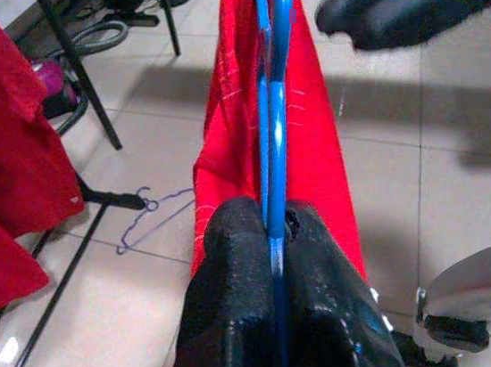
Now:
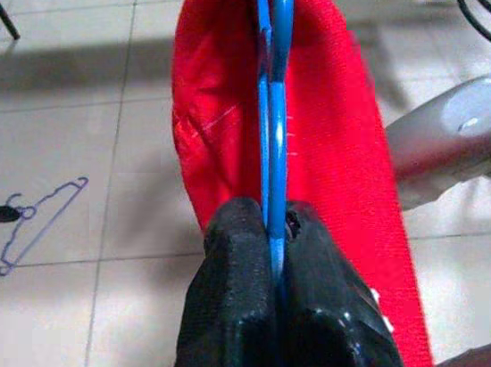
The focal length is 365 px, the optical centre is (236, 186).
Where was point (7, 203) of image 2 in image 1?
[137, 193]
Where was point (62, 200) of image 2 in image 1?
[181, 203]
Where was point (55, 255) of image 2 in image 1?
[165, 249]
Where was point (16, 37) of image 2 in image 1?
[178, 54]
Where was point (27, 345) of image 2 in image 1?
[123, 321]
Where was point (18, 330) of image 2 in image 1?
[119, 306]
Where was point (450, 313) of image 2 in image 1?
out of view
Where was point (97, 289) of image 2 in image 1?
hidden
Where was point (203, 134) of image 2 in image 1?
moved
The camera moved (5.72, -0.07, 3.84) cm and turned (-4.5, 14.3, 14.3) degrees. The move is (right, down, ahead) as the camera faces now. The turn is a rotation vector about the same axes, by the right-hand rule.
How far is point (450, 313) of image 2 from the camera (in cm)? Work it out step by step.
In image 1: out of view, so can't triangulate
Estimated depth: about 82.7 cm
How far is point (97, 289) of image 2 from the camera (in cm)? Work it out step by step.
In image 1: hidden, so can't triangulate
Estimated depth: about 87.6 cm
